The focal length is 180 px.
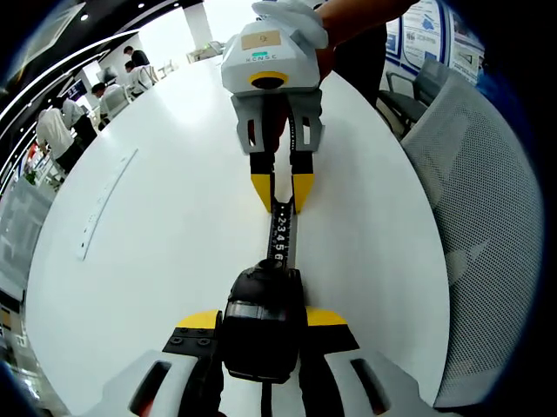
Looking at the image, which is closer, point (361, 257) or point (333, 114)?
point (361, 257)

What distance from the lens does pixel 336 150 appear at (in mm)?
247

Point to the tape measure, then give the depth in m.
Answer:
(262, 326), 0.075 m

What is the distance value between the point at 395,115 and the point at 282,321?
6.759ft

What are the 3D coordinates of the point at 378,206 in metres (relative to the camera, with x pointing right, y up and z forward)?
(0.131, 0.016, 0.192)

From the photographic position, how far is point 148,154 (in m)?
0.34

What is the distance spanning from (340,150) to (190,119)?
0.37 m

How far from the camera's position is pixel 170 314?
16.4 cm

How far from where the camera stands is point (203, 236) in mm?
207

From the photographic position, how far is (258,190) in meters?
0.20

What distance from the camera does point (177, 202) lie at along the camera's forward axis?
24.1cm

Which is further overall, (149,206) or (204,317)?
(149,206)

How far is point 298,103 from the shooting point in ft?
0.49

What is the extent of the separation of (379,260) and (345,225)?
5.3cm

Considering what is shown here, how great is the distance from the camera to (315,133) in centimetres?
16.1

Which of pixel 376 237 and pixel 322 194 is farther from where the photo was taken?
pixel 322 194

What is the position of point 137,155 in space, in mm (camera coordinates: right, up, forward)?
(-321, 157, 350)

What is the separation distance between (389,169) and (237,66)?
23.3cm
